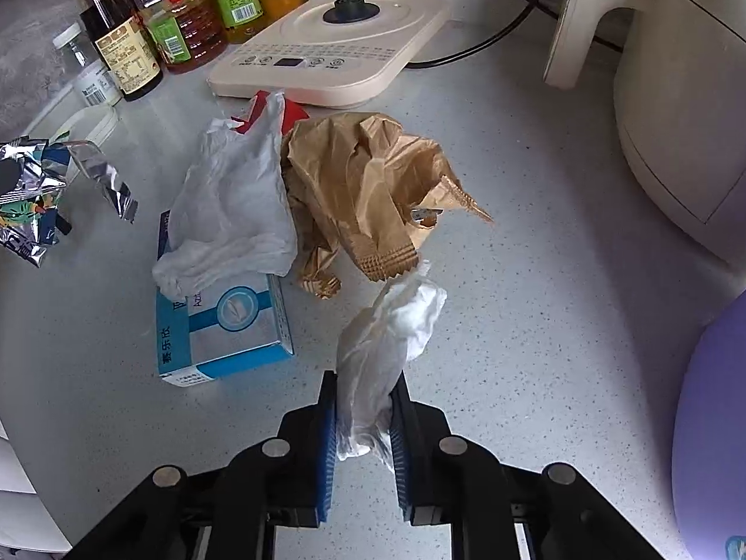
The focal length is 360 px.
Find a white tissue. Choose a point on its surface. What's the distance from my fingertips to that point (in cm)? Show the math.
Where the fingertips would meet: at (362, 385), depth: about 12.9 cm
White tissue: at (390, 332), depth: about 10.8 cm
Ahead = object depth - fingertip depth = 10.8 - 12.9 = -2.1 cm
Right of the fingertips: about 0.8 cm
Down from the fingertips: about -2.3 cm
Total distance = sqrt(ahead^2 + right^2 + down^2) = sqrt((-2.1)^2 + 0.8^2 + (-2.3)^2) = 3.2 cm
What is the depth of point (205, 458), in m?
0.149
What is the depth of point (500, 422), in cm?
14.0
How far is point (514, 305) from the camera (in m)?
0.164
